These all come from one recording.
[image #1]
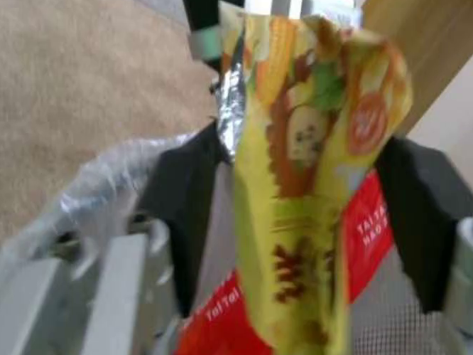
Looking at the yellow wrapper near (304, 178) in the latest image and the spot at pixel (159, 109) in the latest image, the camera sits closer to the yellow wrapper near (304, 178) in the latest image.
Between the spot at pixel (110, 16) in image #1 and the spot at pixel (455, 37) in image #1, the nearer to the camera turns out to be the spot at pixel (455, 37) in image #1.
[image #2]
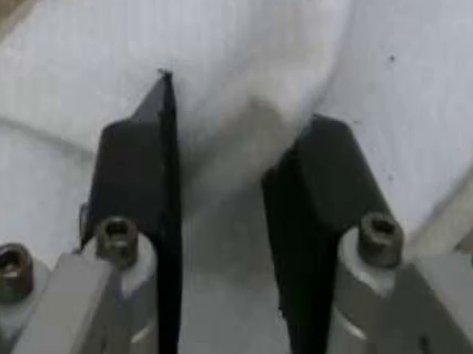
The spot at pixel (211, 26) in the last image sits 121 millimeters from the camera.
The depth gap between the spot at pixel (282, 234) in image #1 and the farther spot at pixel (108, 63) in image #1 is 671 millimeters.
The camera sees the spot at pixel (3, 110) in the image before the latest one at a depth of 564 millimeters.
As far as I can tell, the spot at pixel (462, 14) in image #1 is 620 millimeters from the camera.
